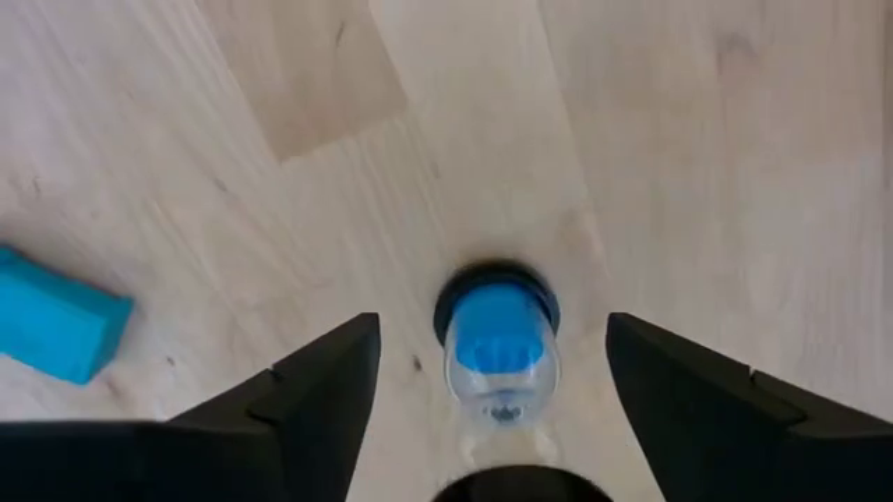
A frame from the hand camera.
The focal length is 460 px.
Input: What is the fingertip distance to the blue block @ 63,320? Reply in plain English.
Output: The distance separating the blue block @ 63,320 from the fingertips is 15.6 cm.
